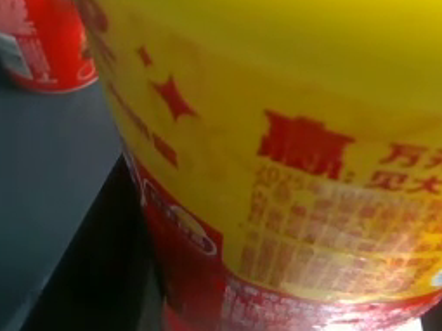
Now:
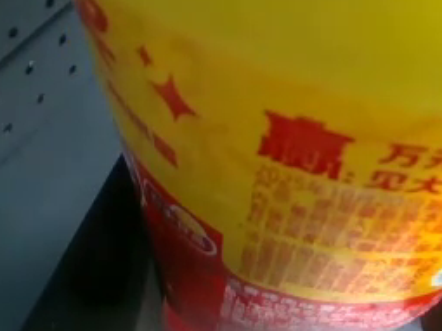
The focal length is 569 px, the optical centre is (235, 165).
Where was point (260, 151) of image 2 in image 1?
on the gripper
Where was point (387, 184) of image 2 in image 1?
on the gripper
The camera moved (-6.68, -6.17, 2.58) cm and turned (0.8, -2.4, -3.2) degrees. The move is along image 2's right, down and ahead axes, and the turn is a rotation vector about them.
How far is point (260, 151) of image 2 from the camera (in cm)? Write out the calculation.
Match in image 1: it moves with the camera, so can't triangulate
Depth by eye ≈ 5.0 cm
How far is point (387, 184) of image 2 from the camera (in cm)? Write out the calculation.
Match in image 1: it moves with the camera, so can't triangulate
Depth by eye ≈ 5.0 cm
